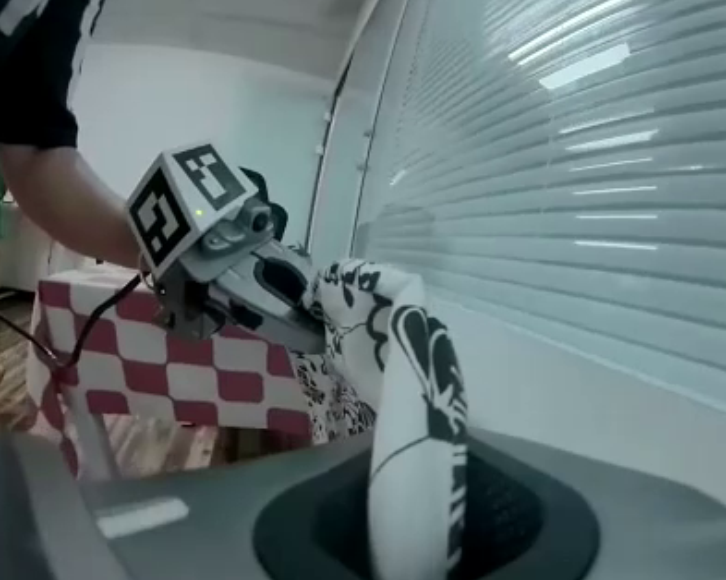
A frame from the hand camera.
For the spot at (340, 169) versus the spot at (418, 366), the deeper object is the spot at (340, 169).
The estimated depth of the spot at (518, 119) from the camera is 223 mm.
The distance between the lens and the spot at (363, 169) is 695 mm.
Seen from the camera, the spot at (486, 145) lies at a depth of 268 mm.
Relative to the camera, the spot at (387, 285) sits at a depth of 110 mm.
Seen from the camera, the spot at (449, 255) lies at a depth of 323 mm.
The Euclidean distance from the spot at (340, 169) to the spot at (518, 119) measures 878 mm.
